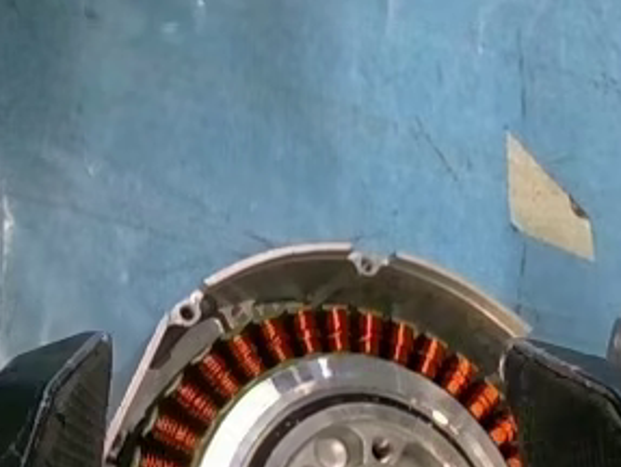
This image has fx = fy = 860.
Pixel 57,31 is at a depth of 0.17 m.
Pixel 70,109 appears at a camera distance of 0.17 m.
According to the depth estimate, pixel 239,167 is 0.18 m from the camera.
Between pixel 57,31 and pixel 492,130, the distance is 0.11 m.
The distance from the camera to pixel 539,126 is 0.23 m.
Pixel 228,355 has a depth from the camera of 0.13 m.
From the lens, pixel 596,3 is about 0.26 m away.
